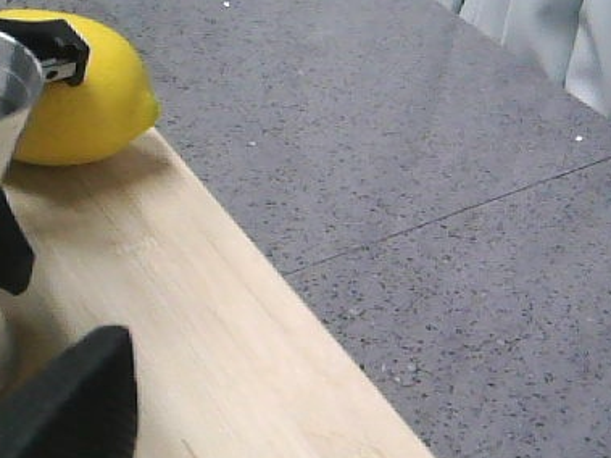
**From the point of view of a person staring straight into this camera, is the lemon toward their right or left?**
Right.

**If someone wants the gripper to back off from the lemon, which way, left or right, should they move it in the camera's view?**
Right.

